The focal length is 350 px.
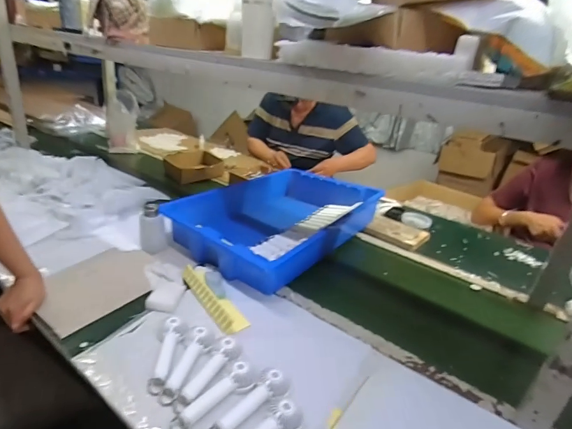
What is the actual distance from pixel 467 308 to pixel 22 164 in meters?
1.43

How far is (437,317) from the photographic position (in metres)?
0.89

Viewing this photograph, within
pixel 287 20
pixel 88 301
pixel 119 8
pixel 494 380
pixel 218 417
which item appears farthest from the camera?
pixel 119 8

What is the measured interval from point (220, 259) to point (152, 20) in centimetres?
64.2

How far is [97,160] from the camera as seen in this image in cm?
115.5

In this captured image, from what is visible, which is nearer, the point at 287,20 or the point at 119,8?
the point at 287,20

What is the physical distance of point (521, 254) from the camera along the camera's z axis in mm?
1211

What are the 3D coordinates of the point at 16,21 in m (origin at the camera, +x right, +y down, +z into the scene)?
(-1.091, -0.779, 1.411)

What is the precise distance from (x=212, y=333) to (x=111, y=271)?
0.41 metres

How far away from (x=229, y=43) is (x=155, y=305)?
63.0 centimetres

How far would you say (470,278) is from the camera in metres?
1.03

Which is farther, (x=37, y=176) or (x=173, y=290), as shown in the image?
(x=37, y=176)

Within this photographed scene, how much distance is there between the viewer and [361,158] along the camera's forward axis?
72.96 inches

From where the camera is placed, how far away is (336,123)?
1.80 metres

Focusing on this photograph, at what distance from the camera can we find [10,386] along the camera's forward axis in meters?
1.06

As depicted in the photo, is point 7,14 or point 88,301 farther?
point 7,14

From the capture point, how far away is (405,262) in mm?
1074

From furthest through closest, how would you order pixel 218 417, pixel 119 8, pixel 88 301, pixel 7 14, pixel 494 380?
pixel 7 14 → pixel 119 8 → pixel 88 301 → pixel 494 380 → pixel 218 417

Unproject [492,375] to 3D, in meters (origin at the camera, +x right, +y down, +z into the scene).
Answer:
(0.432, 0.340, 0.757)

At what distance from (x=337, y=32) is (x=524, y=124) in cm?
36.1

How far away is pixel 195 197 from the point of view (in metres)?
1.06

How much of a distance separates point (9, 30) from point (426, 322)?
6.049 ft

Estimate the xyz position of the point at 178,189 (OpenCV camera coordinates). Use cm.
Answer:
(-46.9, -10.8, 151.8)
